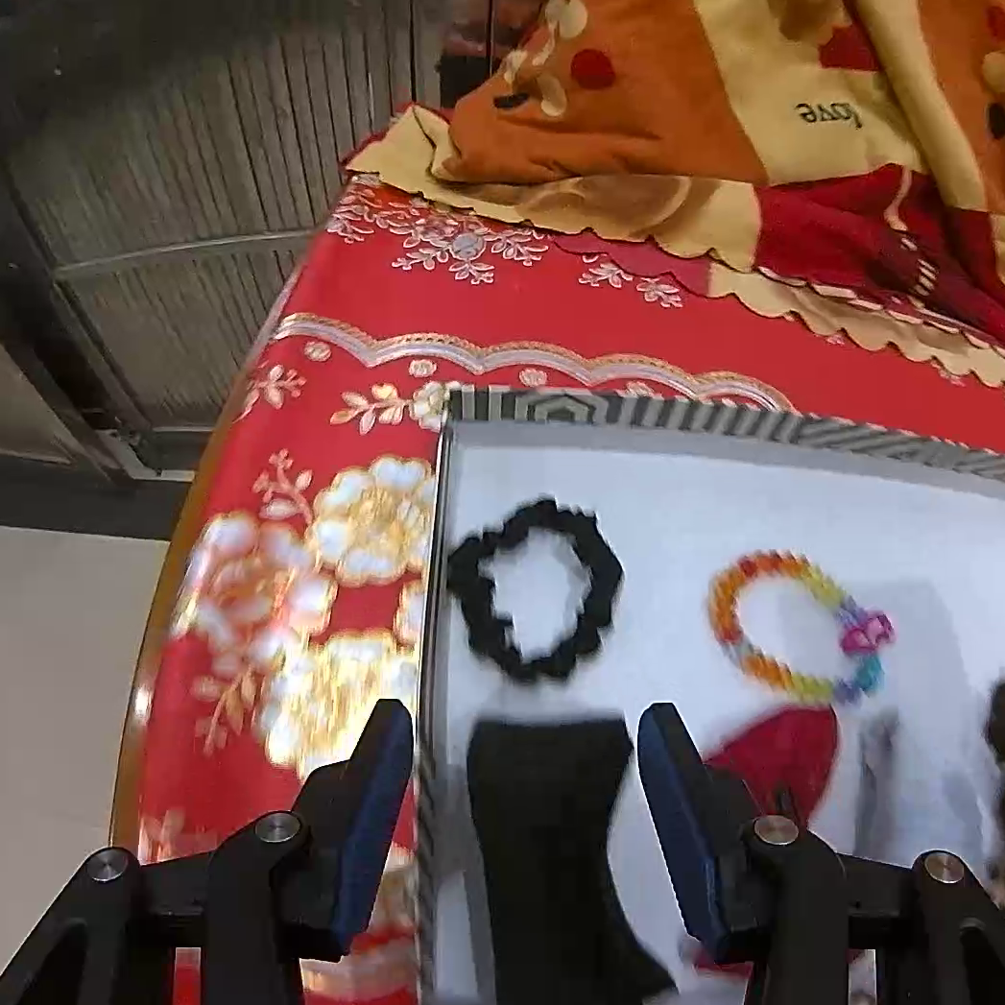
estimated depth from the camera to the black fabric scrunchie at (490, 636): 203 mm
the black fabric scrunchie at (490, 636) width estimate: 59 mm
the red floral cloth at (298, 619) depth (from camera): 209 mm
